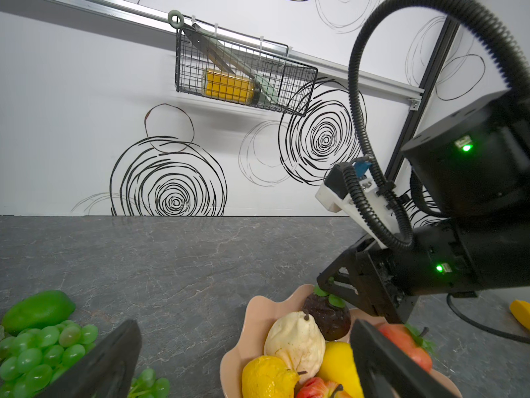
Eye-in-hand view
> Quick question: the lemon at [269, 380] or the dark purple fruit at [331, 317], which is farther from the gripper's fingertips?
dark purple fruit
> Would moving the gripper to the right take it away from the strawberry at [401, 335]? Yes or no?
No
